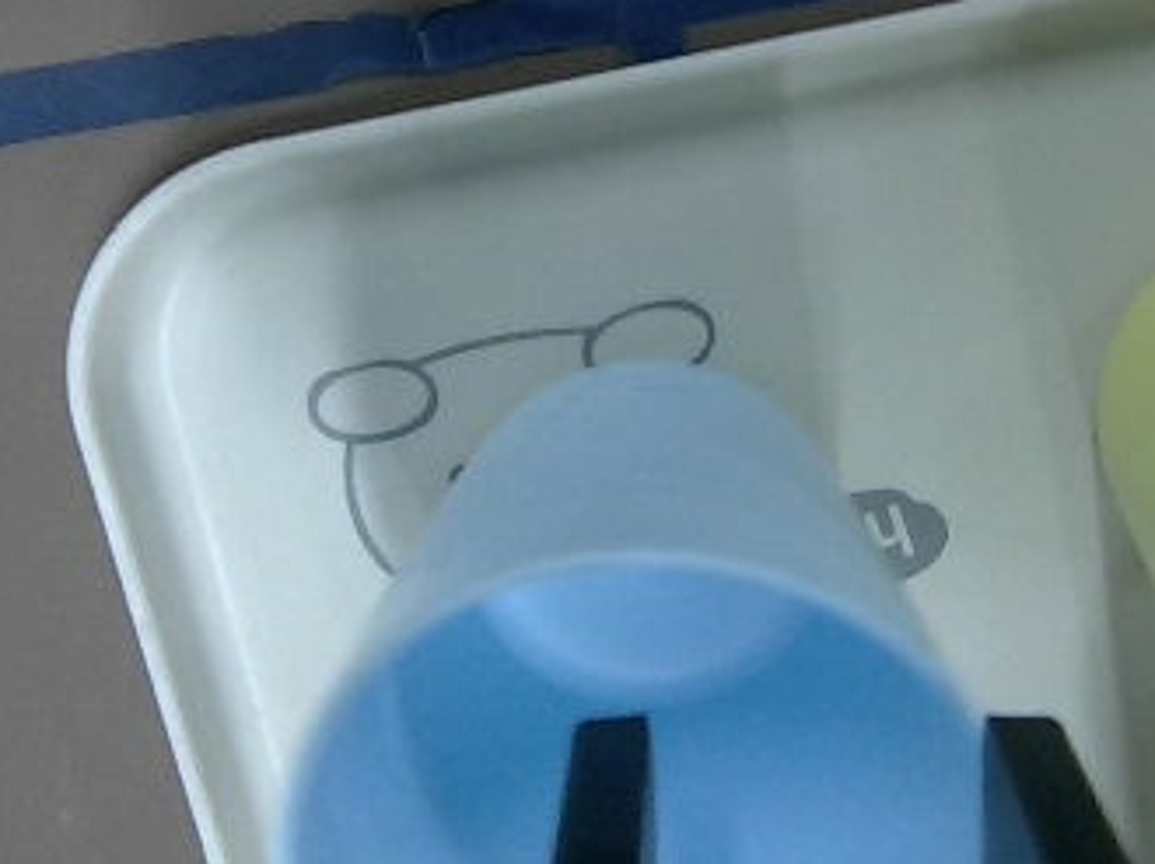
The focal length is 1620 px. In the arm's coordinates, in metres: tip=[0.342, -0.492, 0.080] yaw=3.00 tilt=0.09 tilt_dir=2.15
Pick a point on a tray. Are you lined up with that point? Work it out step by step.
Tray: at (159, 438)
Where the gripper would land: (747, 522)
Error right in the image ≈ -0.084 m
Error up in the image ≈ 0.016 m
Image right, in the arm's axes = (cos(yaw), sin(yaw)) = (cos(3.00), sin(3.00)) = (-0.990, 0.141)
Image up, in the arm's axes = (-sin(yaw), cos(yaw)) = (-0.141, -0.990)
Move = error right × image right + error up × image up = -0.084 × (-0.990, 0.141) + 0.016 × (-0.141, -0.990) = (0.081, -0.028) m
New position = tip + move = (0.342, -0.492) + (0.081, -0.028) = (0.423, -0.520) m
Distance to move = √(0.081² + (-0.028)²) = 0.086 m
Lined up (within 0.02 m)? 0.086 ≥ 0.02, so no
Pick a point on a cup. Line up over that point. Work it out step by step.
Cup: at (649, 596)
Where the gripper would land: (747, 522)
Error right in the image ≈ -0.015 m
Error up in the image ≈ -0.009 m
Image right, in the arm's axes = (cos(yaw), sin(yaw)) = (cos(3.00), sin(3.00)) = (-0.990, 0.141)
Image up, in the arm's axes = (-sin(yaw), cos(yaw)) = (-0.141, -0.990)
Move = error right × image right + error up × image up = -0.015 × (-0.990, 0.141) + (-0.009) × (-0.141, -0.990) = (0.016, 0.007) m
New position = tip + move = (0.342, -0.492) + (0.016, 0.007) = (0.358, -0.485) m
Distance to move = √(0.016² + 0.007²) = 0.017 m
Lined up before the move (within 0.02 m)? 0.017 < 0.02, so yes
